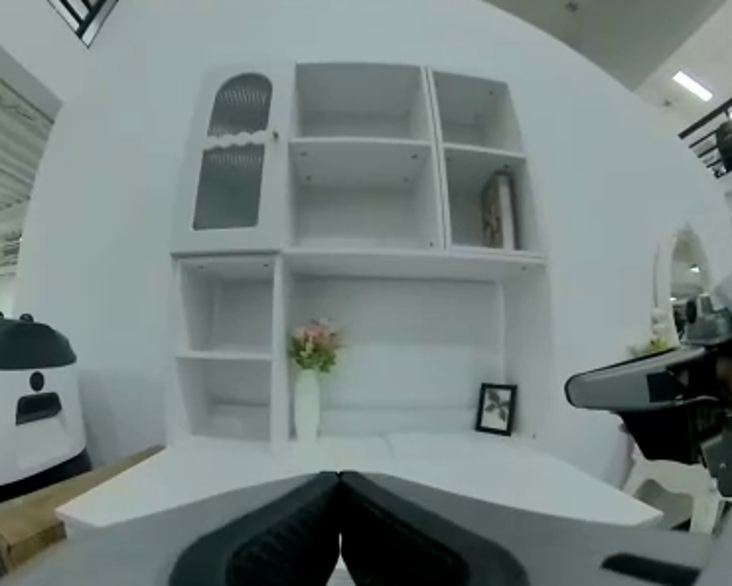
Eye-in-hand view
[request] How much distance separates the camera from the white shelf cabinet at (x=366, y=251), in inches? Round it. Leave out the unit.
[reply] 29
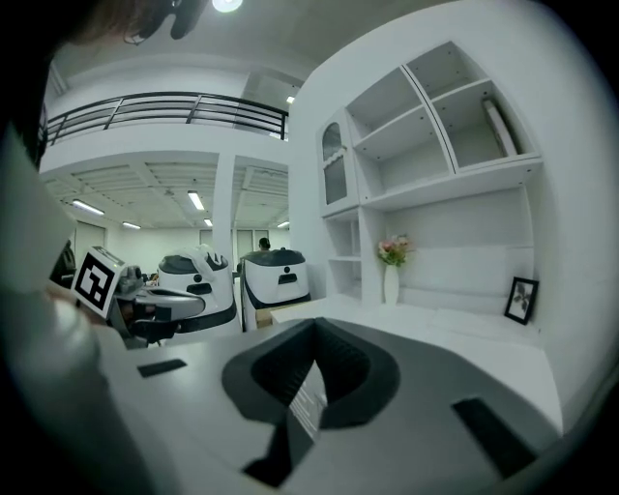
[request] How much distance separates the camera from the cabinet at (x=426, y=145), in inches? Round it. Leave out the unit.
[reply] 21
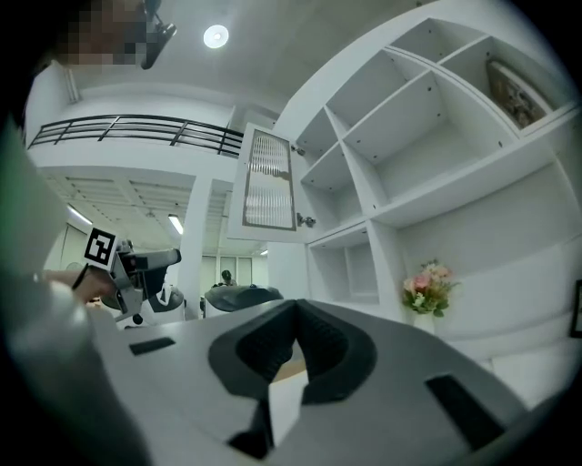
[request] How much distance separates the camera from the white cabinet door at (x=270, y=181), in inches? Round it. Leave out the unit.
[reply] 22
